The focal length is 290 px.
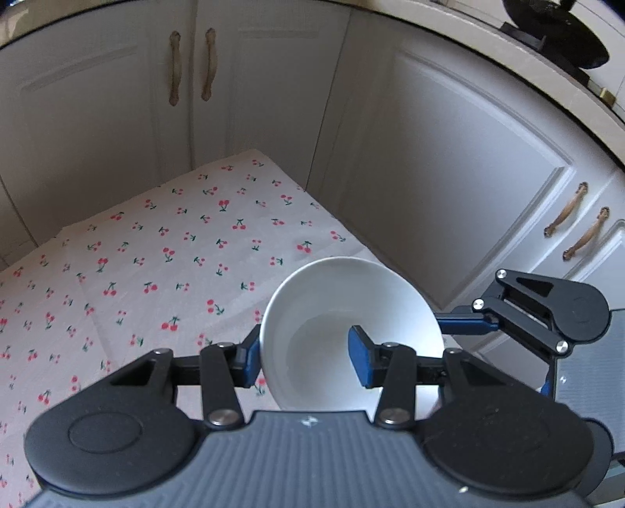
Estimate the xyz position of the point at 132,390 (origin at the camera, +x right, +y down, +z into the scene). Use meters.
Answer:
(-0.048, 0.034, 0.062)

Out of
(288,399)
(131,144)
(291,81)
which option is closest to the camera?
(288,399)

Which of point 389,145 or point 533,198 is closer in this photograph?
point 533,198

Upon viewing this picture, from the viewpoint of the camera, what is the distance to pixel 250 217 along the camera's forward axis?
0.312m

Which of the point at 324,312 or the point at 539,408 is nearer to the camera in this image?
the point at 539,408

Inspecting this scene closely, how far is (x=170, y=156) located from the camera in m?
0.506

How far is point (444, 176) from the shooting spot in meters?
0.563

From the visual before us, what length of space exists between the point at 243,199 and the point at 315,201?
0.085m

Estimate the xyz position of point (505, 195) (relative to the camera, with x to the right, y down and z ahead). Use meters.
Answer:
(0.388, -0.133, 0.472)

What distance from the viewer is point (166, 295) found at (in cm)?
23.9

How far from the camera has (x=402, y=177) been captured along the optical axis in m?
0.646

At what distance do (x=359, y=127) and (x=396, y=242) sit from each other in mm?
317

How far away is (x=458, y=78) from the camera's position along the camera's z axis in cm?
42.1

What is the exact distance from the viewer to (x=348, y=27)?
517mm

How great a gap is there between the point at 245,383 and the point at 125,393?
1.90 inches

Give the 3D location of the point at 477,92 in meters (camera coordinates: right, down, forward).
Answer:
(0.313, -0.319, 0.409)

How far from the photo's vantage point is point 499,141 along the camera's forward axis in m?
0.429

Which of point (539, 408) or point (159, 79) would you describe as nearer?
point (539, 408)

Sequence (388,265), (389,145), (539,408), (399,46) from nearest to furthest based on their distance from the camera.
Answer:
(539,408) → (399,46) → (389,145) → (388,265)

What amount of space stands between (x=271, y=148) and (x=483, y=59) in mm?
532

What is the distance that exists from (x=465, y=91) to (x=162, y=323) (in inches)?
23.74

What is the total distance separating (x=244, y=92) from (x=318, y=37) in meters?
0.215

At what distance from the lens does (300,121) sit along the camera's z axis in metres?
0.683
